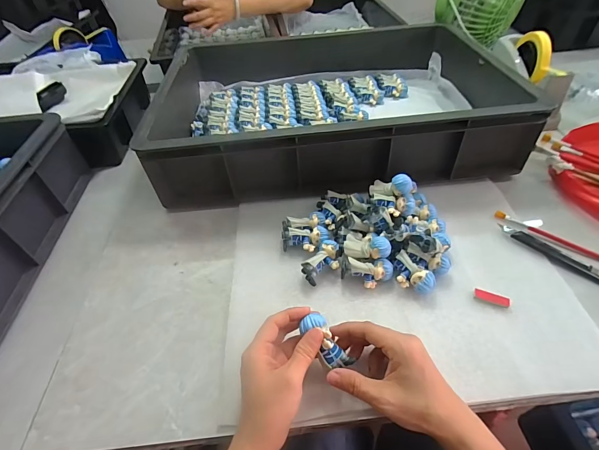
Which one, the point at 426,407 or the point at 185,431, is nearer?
the point at 426,407

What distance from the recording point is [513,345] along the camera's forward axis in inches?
13.65

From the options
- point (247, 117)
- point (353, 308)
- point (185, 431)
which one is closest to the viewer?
point (185, 431)

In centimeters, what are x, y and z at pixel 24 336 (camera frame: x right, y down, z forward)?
(-32.4, 13.1, 38.4)

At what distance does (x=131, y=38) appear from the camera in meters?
1.79

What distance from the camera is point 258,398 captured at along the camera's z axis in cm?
27.4

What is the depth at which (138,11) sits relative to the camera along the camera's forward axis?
175.6 cm

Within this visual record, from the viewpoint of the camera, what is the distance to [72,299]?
419 mm

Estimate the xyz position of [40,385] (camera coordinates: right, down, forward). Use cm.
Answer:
(-27.7, 17.2, 34.8)

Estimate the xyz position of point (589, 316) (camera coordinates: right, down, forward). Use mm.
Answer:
(328, 103, 369)

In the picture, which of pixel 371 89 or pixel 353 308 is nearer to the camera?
pixel 353 308

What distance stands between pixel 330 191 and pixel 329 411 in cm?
29.1

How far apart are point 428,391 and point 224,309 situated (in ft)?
0.78

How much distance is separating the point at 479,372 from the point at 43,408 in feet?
1.47

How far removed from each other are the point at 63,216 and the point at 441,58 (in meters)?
0.82

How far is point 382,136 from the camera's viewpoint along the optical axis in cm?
46.1

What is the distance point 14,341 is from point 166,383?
0.20 m

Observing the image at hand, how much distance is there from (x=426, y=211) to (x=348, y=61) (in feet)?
1.83

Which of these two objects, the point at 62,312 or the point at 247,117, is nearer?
the point at 62,312

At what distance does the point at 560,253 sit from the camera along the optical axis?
1.378ft

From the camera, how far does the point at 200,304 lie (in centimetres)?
40.8

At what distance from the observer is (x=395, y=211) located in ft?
1.41

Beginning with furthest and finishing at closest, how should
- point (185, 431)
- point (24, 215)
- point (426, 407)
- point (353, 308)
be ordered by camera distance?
1. point (24, 215)
2. point (353, 308)
3. point (185, 431)
4. point (426, 407)
